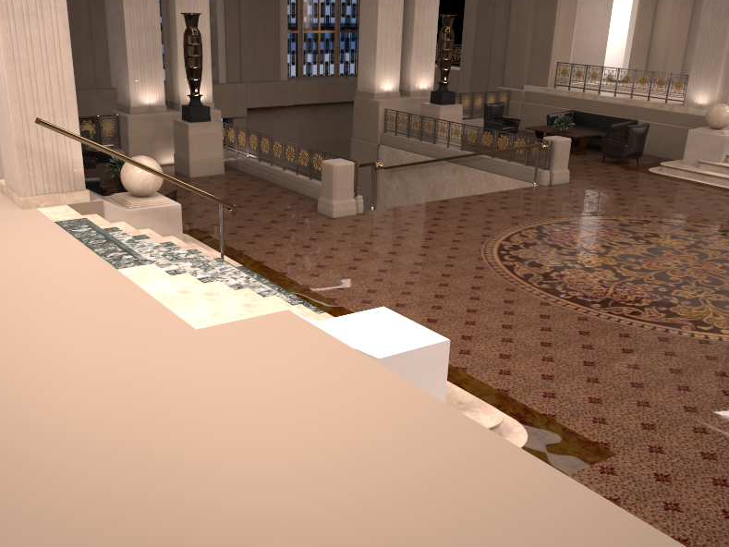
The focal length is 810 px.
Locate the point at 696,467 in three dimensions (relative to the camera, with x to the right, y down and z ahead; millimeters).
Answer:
(2455, 1442, 6021)

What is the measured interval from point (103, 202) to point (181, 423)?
542 cm

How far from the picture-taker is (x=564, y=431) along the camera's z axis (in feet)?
21.3

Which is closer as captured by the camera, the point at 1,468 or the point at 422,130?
the point at 1,468

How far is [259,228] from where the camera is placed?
469 inches

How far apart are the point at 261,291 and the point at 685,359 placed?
415 cm

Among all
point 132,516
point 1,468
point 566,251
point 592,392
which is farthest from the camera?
point 566,251

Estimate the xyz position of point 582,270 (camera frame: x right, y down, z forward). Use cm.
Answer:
(277, -3, 1054)

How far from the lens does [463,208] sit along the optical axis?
13451 mm

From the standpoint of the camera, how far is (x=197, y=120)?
14994 mm

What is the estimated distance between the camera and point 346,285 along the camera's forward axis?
967cm

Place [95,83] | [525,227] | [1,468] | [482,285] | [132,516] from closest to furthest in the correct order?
[132,516] < [1,468] < [482,285] < [525,227] < [95,83]

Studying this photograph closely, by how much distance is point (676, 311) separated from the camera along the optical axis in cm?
920

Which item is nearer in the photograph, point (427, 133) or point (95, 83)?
point (427, 133)

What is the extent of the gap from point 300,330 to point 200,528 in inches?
93.5

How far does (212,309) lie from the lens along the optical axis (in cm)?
610

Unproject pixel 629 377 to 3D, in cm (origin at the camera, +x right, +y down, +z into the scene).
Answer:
(242, 96, 749)

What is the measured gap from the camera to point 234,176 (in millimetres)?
15305

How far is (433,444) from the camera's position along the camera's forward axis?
14.1ft

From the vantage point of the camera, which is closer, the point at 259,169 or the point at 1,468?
the point at 1,468

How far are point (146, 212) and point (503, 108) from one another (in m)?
12.5

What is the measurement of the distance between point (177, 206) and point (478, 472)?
6.61m

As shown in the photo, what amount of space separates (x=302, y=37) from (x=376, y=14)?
7.79 metres
